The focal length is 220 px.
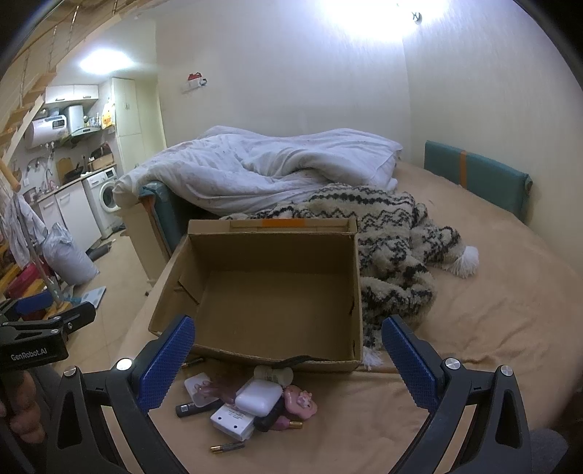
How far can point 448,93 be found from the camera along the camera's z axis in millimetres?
951

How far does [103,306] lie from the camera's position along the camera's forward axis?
42.88 inches

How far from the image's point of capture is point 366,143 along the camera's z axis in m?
1.095

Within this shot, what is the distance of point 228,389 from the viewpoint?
0.240 metres

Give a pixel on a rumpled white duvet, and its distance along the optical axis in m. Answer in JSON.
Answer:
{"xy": [262, 167], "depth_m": 0.868}

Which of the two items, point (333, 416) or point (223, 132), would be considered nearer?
point (333, 416)

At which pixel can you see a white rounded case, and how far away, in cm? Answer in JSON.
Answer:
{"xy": [259, 396], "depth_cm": 21.6}

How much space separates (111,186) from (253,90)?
7.235ft

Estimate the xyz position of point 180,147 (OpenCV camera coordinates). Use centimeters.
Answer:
(-51.7, -50.0, 88.6)

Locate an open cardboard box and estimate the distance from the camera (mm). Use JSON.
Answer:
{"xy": [270, 292], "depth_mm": 392}

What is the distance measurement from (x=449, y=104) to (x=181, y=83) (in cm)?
204.6

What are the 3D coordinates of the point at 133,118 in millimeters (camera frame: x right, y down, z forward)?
(-2377, -2046, 2323)

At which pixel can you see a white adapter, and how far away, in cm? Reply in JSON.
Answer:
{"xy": [233, 421], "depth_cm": 19.4}

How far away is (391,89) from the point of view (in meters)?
1.344

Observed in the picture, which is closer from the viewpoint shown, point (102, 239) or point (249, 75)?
point (249, 75)

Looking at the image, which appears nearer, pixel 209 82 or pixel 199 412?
pixel 199 412

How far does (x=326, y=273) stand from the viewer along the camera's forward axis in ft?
1.302

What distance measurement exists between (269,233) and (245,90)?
64.39 inches

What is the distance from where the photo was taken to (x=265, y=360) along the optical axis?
227mm

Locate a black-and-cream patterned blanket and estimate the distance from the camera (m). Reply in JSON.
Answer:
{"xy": [394, 233], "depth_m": 0.439}

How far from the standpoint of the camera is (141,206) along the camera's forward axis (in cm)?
79.5

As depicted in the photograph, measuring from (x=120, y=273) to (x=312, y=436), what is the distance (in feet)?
6.052
